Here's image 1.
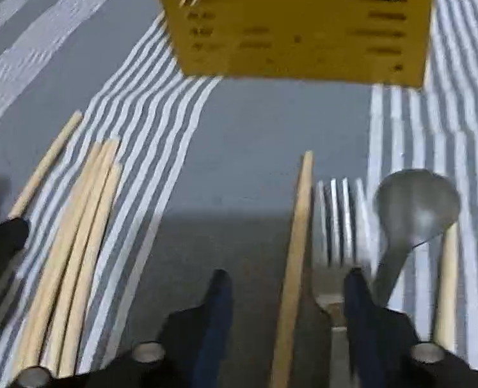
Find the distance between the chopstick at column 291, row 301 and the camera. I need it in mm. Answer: 137 millimeters
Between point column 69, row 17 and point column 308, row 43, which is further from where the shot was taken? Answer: point column 69, row 17
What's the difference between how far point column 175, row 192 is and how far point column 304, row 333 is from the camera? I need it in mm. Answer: 51 millimeters
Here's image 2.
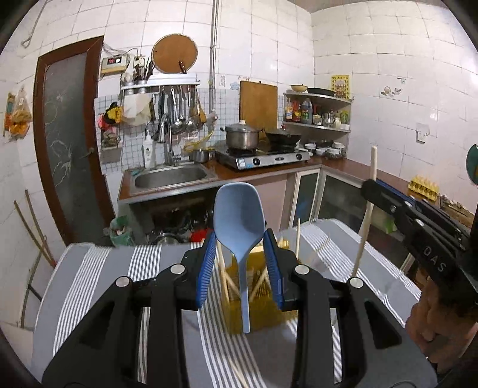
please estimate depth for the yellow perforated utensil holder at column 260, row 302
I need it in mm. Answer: 237 millimeters
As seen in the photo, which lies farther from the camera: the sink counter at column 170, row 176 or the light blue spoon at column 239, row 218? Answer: the sink counter
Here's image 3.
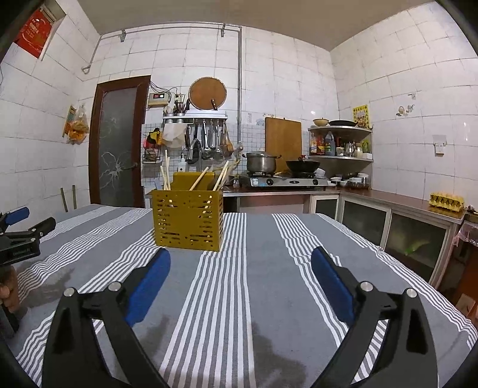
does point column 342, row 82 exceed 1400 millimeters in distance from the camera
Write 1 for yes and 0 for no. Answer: 1
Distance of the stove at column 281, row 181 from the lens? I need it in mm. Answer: 1357 millimeters
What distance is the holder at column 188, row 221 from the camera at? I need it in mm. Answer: 373 millimeters
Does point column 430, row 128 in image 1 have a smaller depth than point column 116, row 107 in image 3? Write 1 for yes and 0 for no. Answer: 1
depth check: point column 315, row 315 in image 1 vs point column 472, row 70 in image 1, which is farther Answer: point column 472, row 70 in image 1
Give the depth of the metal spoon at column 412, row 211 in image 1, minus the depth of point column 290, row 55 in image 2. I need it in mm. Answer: -1433 millimeters
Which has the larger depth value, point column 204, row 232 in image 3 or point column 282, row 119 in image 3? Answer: point column 282, row 119 in image 3
